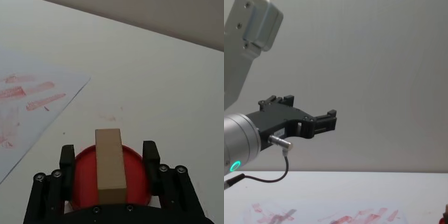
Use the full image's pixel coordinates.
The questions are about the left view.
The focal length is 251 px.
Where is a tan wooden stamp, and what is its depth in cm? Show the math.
Pixel: (110, 164)
Endpoints: (96, 167), (124, 165)
Apparent size = √((124 - 96)² + (167 - 165)²) = 28 px
Actual size ≈ 1.7 cm
Depth = focal length × actual size / apparent size = 251 × 1.7 / 28 = 15.2 cm
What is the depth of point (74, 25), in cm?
37.6
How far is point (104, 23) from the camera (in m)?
0.38
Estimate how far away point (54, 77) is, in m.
0.29
